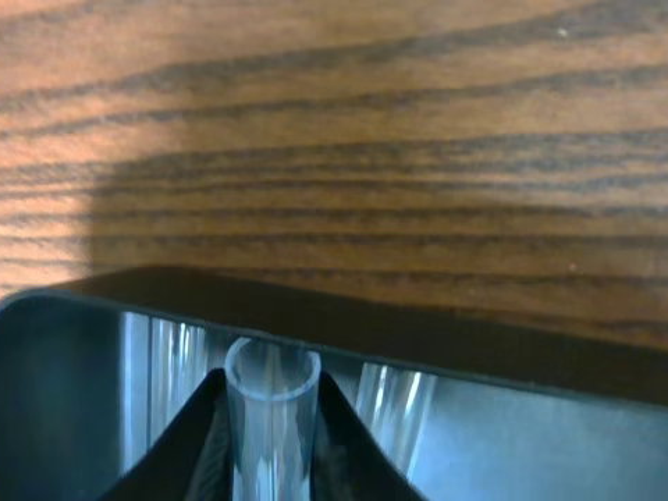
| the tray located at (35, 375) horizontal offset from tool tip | left: 6 centimetres |
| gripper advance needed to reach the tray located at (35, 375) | 1 centimetre |
